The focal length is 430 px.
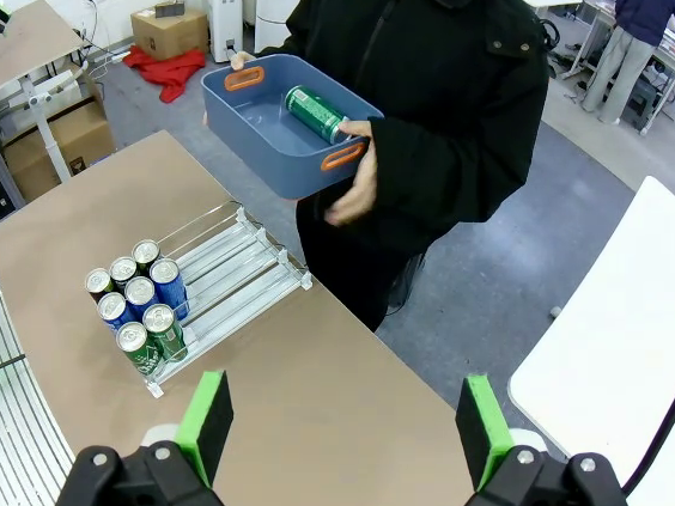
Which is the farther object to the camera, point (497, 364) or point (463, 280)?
point (463, 280)

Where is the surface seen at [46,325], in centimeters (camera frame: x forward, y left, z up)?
(74.7, 60.6, -14.8)

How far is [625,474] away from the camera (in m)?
0.675

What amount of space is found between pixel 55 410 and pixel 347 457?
21.65 inches

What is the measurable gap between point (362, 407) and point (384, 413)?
4.2cm

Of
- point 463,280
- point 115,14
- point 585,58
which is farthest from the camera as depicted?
point 585,58

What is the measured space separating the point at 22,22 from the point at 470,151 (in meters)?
2.422

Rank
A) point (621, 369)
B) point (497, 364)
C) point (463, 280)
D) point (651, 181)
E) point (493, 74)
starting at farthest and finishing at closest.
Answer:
point (463, 280)
point (497, 364)
point (651, 181)
point (621, 369)
point (493, 74)

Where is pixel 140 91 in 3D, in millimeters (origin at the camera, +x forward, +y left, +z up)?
(2647, 1364, 1129)

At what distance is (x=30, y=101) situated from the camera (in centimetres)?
143.2

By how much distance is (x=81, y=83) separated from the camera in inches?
83.31

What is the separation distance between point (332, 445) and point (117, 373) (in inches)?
16.41

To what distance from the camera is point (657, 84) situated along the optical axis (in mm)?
3324

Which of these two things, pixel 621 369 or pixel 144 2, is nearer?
pixel 621 369

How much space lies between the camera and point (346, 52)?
692 mm

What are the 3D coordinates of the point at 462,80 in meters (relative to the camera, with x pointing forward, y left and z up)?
(0.618, -0.194, 0.269)

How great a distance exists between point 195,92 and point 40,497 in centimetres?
258.4

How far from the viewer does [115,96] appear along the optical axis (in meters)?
2.604

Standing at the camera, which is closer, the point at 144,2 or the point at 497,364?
the point at 497,364

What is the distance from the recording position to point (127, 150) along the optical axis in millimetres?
1069

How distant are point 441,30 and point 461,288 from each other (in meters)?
1.535

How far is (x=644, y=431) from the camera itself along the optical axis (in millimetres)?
731

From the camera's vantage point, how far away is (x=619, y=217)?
7.969 feet
